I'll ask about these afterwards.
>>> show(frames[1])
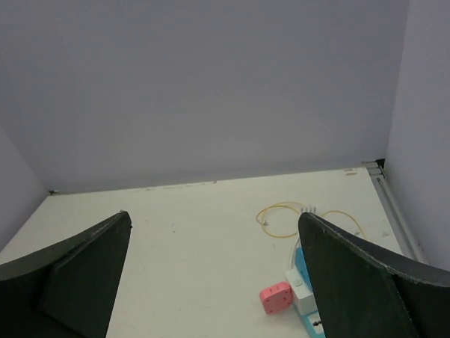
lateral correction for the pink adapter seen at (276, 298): right
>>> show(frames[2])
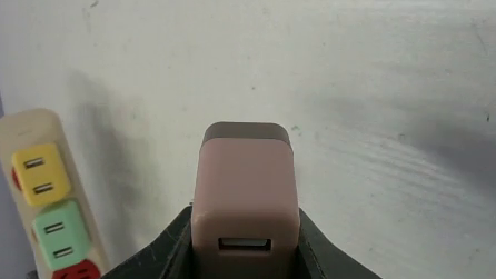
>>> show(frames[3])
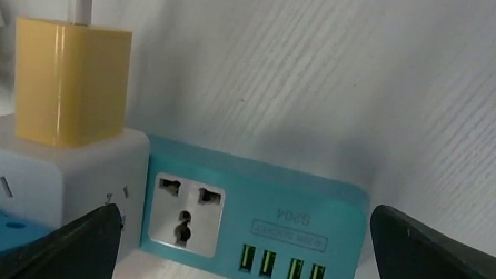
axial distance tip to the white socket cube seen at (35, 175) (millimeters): 8
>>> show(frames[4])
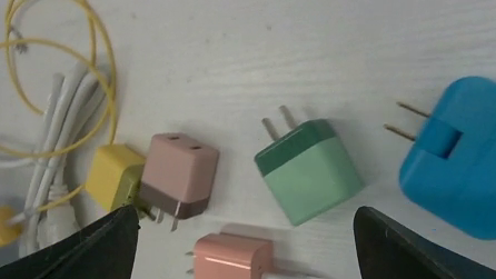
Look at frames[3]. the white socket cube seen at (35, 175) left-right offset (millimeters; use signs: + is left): +70
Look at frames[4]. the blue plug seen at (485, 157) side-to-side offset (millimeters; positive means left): -104
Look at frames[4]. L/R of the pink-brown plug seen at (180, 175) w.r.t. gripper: left
